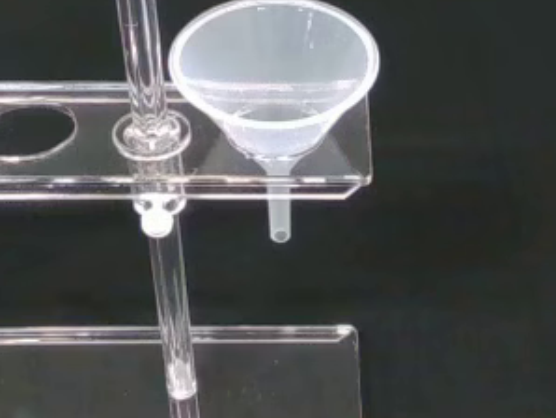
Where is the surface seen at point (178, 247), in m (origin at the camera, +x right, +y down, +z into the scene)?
(-0.049, 0.019, 0.560)

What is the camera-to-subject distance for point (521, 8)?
95.9 centimetres

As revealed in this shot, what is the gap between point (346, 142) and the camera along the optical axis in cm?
50.2

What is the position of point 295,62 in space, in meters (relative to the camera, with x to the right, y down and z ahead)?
(0.008, -0.067, 0.516)

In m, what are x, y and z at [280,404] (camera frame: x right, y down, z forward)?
(0.002, 0.108, 0.634)

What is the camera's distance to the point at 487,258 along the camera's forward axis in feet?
2.371

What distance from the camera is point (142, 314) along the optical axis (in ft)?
2.268

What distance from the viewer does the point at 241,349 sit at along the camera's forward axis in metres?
0.666

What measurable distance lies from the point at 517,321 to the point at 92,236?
0.277 metres

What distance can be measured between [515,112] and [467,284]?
193 mm

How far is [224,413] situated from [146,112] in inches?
7.89

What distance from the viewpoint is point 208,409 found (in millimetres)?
633

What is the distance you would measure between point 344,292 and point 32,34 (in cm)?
38.7

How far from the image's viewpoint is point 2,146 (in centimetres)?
52.6

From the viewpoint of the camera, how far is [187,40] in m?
0.494

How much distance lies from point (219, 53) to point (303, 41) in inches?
1.51

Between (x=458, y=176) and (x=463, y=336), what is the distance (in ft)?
0.504

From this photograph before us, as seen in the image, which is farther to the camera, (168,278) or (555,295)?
(555,295)

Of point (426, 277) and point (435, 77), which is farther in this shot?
point (435, 77)

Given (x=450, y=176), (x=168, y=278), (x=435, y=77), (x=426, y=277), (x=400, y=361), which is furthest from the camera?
(x=435, y=77)

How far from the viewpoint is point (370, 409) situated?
2.071 feet

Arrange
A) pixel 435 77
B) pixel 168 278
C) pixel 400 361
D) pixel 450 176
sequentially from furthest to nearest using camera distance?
pixel 435 77
pixel 450 176
pixel 400 361
pixel 168 278

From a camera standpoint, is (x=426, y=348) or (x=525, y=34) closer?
(x=426, y=348)
